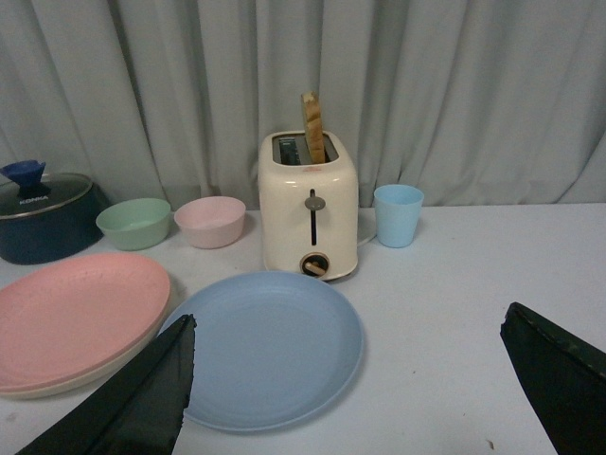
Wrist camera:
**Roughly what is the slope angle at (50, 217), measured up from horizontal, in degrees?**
89

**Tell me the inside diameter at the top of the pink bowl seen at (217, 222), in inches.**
4.1

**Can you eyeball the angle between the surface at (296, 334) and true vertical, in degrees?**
89

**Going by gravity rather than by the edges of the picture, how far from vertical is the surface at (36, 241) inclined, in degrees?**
5

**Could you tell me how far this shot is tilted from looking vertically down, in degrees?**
60

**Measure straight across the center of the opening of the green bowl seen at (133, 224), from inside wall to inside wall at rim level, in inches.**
4.1

